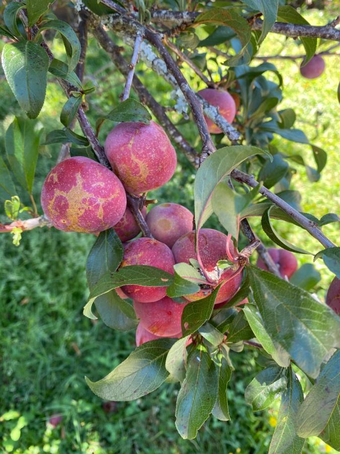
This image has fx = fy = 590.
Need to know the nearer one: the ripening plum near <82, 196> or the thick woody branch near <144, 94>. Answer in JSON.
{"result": "ripening plum"}
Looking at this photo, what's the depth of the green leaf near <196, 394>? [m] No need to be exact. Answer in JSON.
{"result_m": 0.33}
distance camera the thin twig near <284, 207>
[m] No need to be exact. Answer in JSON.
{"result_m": 0.31}
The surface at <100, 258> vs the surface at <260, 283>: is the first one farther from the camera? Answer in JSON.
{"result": true}
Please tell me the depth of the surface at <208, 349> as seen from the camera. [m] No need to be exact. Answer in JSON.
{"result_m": 0.36}
